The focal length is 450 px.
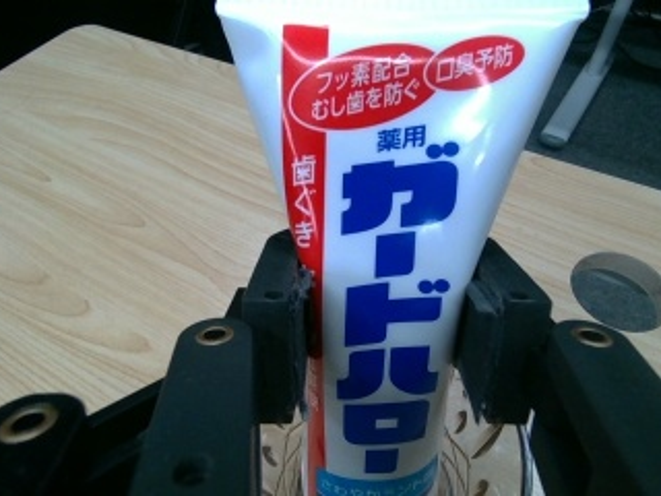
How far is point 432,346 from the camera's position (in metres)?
0.085

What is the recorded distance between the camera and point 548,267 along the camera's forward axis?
0.248 m

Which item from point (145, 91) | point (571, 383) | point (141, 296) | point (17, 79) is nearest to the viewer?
point (571, 383)

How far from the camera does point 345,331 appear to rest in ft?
0.277

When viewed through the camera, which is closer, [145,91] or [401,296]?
[401,296]

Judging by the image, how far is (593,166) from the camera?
1.129 metres

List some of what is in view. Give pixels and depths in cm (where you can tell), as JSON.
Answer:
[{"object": "glass", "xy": [480, 439]}, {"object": "toothpaste tube", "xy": [399, 207], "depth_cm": 7.6}, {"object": "desk", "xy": [58, 207], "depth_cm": 31.3}]

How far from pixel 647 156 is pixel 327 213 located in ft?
4.450

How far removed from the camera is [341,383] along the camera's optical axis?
88mm

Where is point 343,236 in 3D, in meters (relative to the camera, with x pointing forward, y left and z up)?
(0.079, -0.002, 0.002)

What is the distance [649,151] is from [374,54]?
1373 mm

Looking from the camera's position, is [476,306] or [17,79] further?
[17,79]

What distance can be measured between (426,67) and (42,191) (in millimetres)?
341

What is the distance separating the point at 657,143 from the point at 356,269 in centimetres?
140.4

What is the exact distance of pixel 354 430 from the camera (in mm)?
91

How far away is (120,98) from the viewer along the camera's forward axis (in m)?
0.385

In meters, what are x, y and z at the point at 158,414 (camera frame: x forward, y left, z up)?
(0.055, 0.021, -0.020)

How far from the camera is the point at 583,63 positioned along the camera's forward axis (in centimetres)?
138.0
